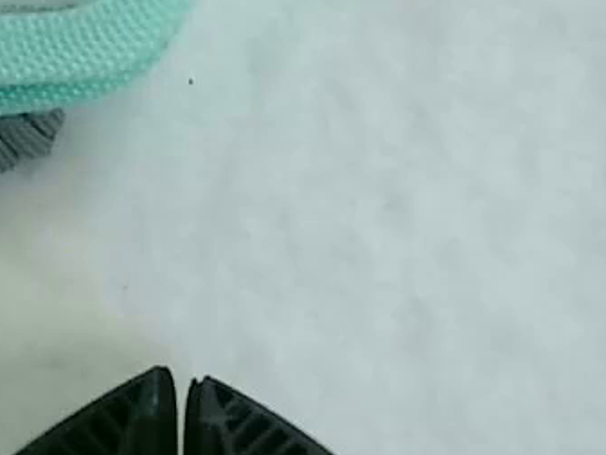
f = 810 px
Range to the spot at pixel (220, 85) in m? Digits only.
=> 0.172
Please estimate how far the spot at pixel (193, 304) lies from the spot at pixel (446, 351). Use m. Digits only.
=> 0.052
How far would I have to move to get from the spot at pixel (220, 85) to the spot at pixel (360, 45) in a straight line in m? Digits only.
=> 0.031
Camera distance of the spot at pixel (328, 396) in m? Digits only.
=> 0.160
